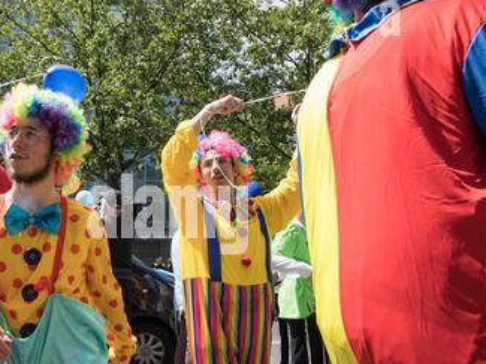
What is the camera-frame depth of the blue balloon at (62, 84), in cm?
377.0
